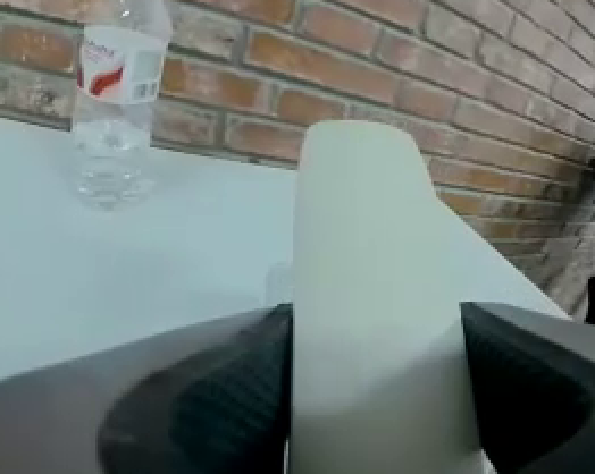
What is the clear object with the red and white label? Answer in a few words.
A plastic bottle
So is the point at [362, 223] further from the camera than 17 centimetres, would you say? Return a boolean.
false
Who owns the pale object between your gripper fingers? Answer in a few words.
Can't tell from the photo
From the camera, how far is point [289, 182] (cm)? Number only.
47.9
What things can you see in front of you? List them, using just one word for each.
Bottle, table, wall, gripper
